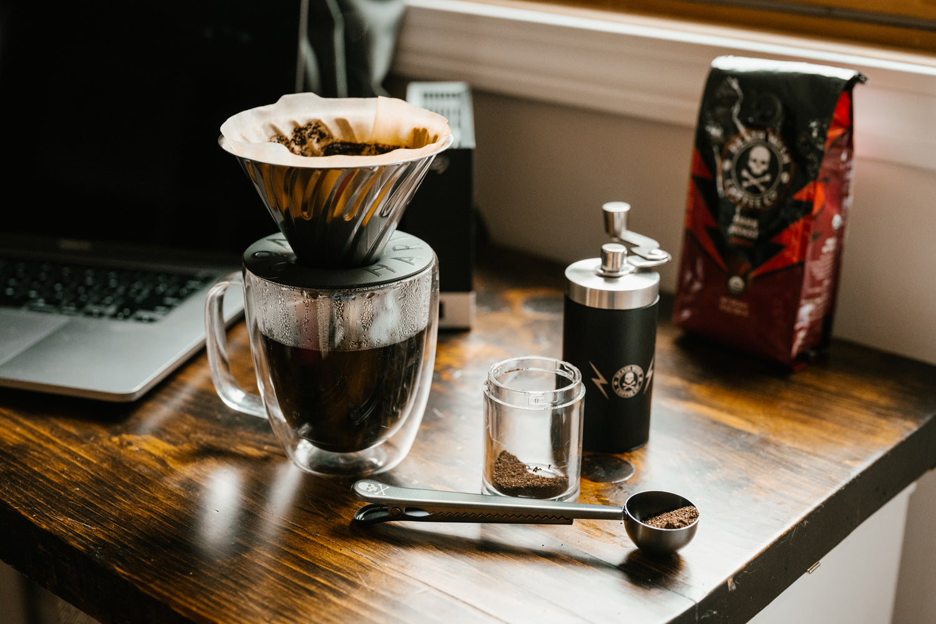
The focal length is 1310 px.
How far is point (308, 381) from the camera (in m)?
0.715
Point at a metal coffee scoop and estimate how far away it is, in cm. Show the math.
Position in the image: (522, 510)
Opposite edges: (351, 490), (696, 524)
Size in the image = √((696 - 351)² + (524 - 490)²) = 347 px
Physical size ≈ 18.2 cm
Depth = focal length × physical size / size in the image = 1310 × 18.2 / 347 = 68.7 cm
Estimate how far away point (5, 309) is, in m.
0.917
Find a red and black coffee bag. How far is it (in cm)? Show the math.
Position in the image: (769, 208)
Opposite edges: (754, 354), (782, 62)
Size in the image = √((782 - 754)² + (354 - 62)²) = 293 px
Physical size ≈ 18.9 cm
Depth = focal length × physical size / size in the image = 1310 × 18.9 / 293 = 84.5 cm
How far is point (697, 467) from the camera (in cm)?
74.9
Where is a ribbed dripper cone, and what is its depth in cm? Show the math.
Position in the image: (337, 206)
Opposite edges: (268, 209), (408, 204)
Size in the image = √((408 - 268)² + (209 - 204)²) = 140 px
Physical size ≈ 7.3 cm
Depth = focal length × physical size / size in the image = 1310 × 7.3 / 140 = 68.3 cm
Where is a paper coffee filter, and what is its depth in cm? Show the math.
Position in the image: (342, 125)
Opposite edges: (222, 130), (450, 128)
Size in the image = √((450 - 222)² + (130 - 128)²) = 228 px
Physical size ≈ 12.6 cm
Depth = focal length × physical size / size in the image = 1310 × 12.6 / 228 = 72.4 cm
